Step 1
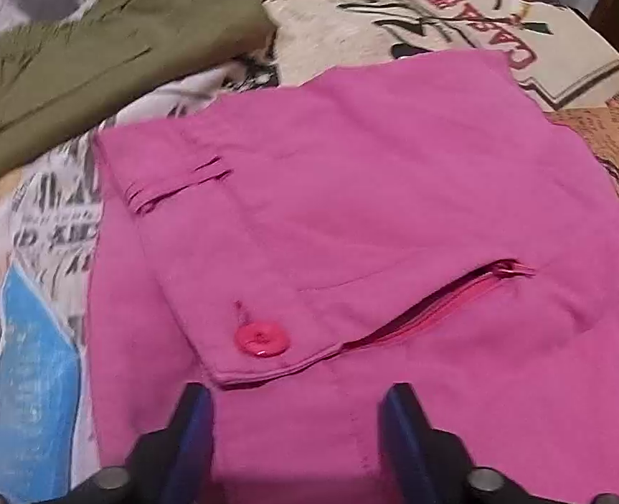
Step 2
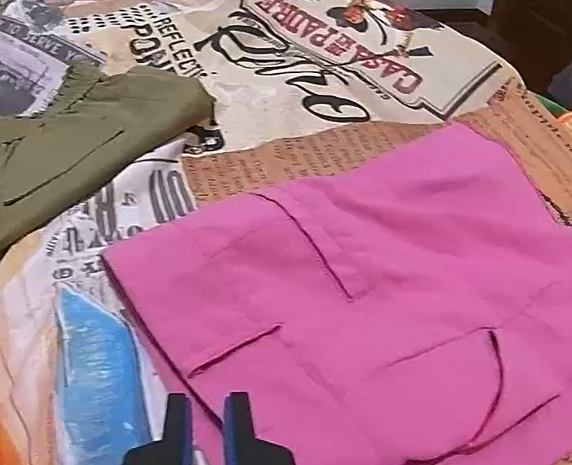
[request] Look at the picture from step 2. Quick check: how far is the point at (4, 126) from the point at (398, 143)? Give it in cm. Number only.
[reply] 38.9
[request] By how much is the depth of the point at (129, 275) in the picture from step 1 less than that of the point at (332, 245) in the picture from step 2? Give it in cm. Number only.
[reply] 11.7
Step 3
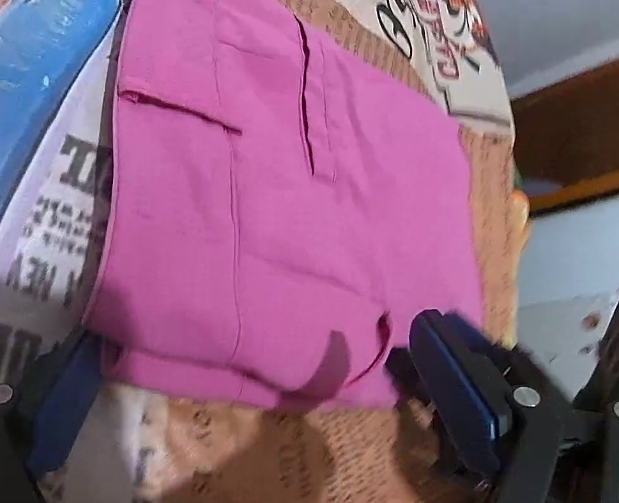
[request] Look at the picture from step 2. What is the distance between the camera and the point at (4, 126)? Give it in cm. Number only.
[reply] 40.8
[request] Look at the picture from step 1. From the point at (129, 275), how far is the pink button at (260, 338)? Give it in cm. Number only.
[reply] 5.1
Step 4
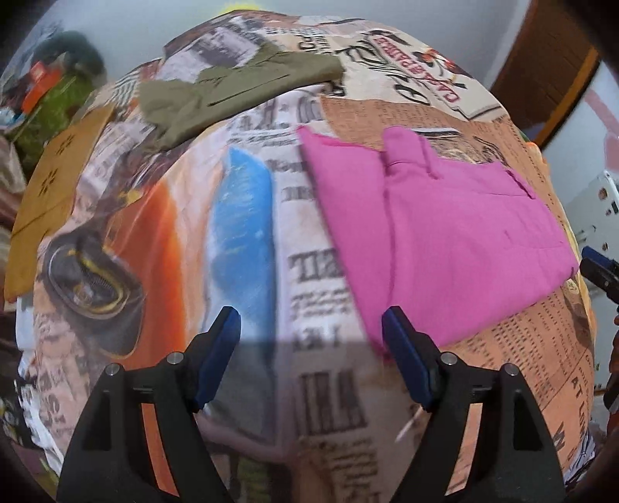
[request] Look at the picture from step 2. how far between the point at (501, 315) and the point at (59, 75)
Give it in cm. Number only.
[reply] 54.2
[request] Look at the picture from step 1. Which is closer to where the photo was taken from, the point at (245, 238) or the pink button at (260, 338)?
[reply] pink button at (260, 338)
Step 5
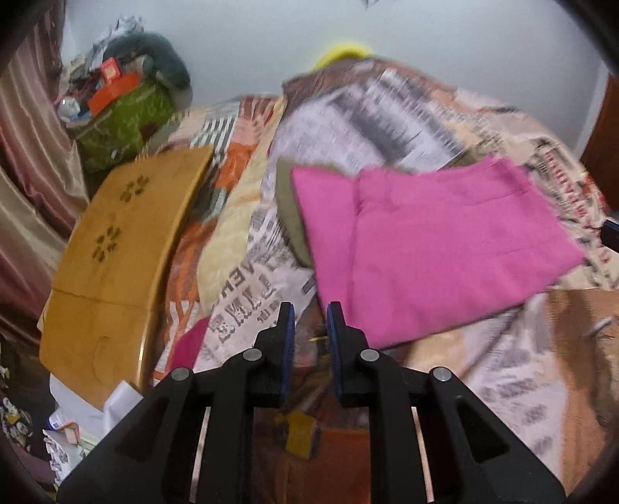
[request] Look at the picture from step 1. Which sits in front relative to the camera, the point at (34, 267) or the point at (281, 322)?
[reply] point at (281, 322)
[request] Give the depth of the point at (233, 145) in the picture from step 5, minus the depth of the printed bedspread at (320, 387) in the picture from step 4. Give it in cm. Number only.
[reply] 43.0
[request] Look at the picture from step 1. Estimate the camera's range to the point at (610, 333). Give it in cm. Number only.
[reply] 16.6
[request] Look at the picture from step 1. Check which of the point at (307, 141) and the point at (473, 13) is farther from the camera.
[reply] point at (473, 13)
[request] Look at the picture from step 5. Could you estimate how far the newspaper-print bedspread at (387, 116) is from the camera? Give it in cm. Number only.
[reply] 33.5
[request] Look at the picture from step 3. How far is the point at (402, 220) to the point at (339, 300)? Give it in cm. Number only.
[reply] 9.9
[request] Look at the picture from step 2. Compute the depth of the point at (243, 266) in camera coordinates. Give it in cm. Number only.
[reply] 24.1
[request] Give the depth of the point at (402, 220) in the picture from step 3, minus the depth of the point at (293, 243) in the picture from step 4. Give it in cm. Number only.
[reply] 9.7
